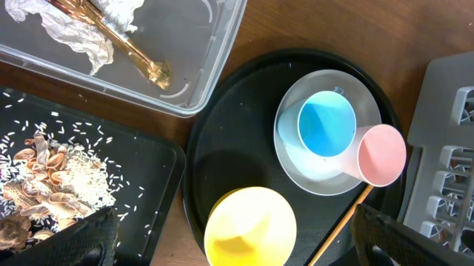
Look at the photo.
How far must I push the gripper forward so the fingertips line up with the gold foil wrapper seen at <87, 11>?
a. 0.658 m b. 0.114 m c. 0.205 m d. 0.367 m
c.
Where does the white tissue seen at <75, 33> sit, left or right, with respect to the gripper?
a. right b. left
b.
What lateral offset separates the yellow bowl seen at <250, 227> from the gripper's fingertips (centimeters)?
1.9 cm right.
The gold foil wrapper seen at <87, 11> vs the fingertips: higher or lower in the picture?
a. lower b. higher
b.
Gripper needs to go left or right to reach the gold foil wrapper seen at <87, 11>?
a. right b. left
b.
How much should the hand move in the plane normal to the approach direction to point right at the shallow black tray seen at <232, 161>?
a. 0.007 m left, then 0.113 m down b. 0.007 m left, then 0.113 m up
a.
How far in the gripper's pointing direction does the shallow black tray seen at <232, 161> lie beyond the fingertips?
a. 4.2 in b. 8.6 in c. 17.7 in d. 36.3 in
b.
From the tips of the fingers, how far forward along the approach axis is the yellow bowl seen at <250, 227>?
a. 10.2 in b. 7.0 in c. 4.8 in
b.
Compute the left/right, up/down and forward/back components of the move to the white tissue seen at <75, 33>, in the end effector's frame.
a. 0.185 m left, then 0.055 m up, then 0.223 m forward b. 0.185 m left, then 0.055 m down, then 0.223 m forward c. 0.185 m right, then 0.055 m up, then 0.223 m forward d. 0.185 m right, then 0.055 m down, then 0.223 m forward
a.
